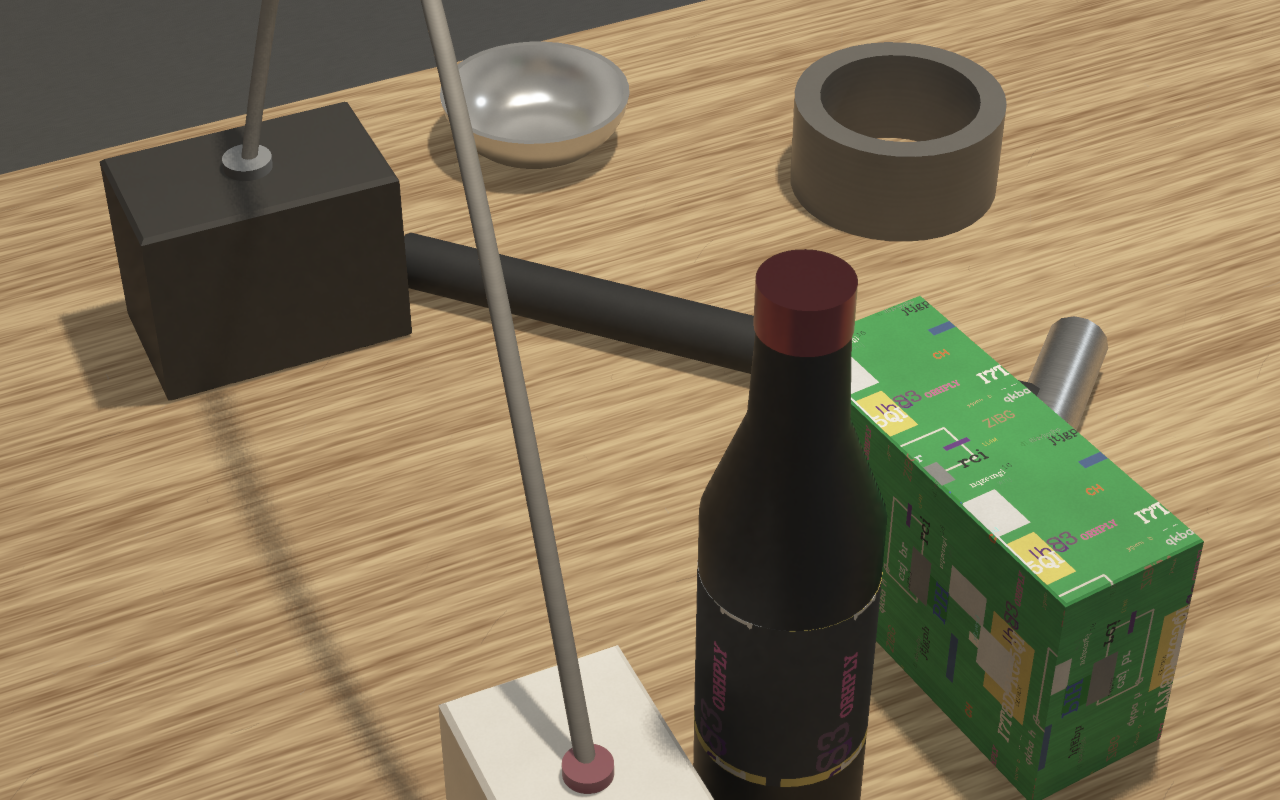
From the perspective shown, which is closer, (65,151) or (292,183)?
(292,183)

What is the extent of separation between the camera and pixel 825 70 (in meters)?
1.091

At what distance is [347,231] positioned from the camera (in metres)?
0.960

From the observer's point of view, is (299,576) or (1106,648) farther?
(299,576)

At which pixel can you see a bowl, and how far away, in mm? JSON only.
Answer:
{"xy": [541, 102], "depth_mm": 1146}

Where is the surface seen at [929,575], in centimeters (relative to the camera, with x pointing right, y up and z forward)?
(10.4, -6.3, 81.2)

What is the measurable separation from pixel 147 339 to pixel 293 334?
0.208ft

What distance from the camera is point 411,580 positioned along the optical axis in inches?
35.13

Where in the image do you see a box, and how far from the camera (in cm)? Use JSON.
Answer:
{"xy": [1015, 558], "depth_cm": 75.7}

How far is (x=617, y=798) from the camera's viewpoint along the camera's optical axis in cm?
70.8

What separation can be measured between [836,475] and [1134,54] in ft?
1.904

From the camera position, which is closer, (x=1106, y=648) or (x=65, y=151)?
(x=1106, y=648)

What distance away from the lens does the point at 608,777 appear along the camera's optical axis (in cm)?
70.9

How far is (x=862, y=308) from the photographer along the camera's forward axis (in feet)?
3.366

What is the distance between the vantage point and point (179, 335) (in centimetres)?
95.5

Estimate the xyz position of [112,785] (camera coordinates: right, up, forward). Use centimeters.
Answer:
(-19.0, -13.9, 81.3)

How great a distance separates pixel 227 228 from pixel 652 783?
0.340 m

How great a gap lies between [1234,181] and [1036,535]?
1.320 ft

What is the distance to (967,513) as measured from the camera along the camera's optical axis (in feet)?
2.540
